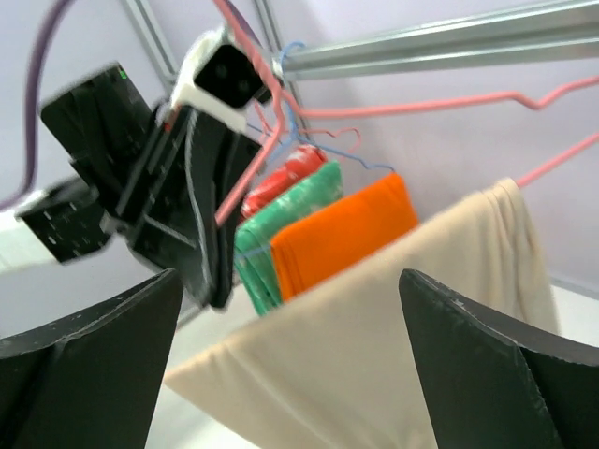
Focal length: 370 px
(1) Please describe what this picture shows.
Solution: The picture shows a black robotic gripper near a metal rail from which colourful folded fabrics hang on thin hangers, with two dark gripper fingers in the foreground.
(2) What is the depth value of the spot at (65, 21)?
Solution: 63.8 cm.
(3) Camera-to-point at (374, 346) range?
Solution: 25.9 cm.
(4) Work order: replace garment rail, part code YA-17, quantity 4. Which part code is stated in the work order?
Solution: The part code stated in the work order is YA-17.
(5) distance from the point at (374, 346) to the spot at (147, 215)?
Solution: 17.7 cm.
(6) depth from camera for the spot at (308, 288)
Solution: 49.7 cm.
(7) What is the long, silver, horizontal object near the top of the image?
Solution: It is a metal rail.
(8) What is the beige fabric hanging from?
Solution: The beige fabric is hanging from a pink hanger.
